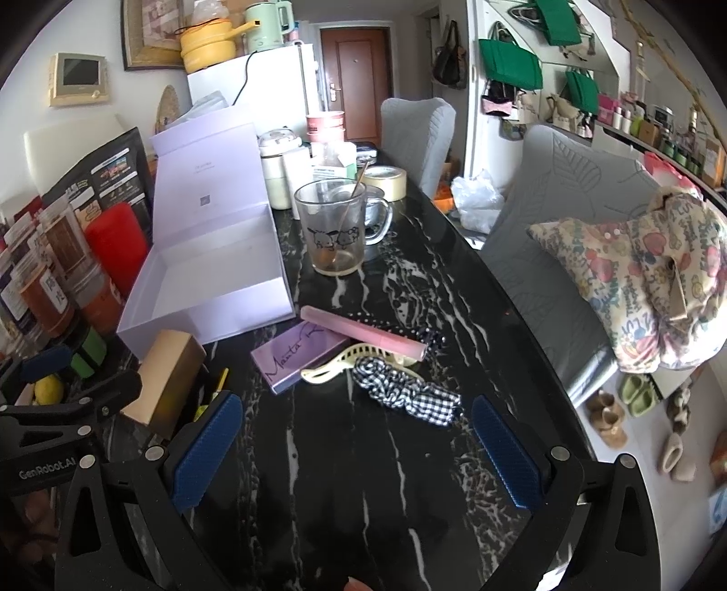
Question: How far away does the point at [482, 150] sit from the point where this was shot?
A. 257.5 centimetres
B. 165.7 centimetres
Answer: B

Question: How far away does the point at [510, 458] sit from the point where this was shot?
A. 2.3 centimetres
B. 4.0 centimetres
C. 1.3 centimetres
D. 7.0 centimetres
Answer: D

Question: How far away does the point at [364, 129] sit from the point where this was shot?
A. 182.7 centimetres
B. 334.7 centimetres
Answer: B

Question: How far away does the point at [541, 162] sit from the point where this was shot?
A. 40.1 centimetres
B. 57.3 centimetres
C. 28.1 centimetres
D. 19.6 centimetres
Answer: A

